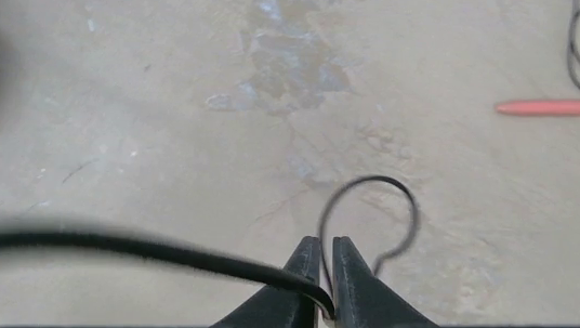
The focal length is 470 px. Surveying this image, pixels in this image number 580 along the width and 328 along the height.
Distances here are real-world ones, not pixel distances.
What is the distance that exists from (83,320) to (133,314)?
0.035 meters

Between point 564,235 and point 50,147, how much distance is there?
42.2 cm

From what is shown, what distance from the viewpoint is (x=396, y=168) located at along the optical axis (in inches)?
15.05

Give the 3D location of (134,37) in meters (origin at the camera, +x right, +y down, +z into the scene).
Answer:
(-0.120, -0.098, 0.385)

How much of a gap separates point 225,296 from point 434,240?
6.81 inches

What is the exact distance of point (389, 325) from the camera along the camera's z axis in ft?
0.251

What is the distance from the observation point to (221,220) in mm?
368

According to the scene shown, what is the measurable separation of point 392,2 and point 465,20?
0.067 m

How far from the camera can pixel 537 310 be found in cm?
37.2

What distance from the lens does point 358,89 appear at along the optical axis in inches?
15.36

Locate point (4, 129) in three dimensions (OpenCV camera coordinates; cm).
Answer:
(-21.1, -2.5, 36.8)

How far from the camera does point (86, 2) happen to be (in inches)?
15.22

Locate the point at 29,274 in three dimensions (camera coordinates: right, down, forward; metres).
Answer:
(-0.189, 0.081, 0.354)

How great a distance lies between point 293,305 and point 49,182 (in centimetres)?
33.0

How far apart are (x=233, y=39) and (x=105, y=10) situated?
0.100 m

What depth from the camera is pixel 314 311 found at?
0.084 metres

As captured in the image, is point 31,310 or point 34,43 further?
point 34,43

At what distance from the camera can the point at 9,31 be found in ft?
1.245

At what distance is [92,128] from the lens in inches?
14.66

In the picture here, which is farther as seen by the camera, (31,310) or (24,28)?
(24,28)

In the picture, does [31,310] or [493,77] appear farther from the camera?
[493,77]
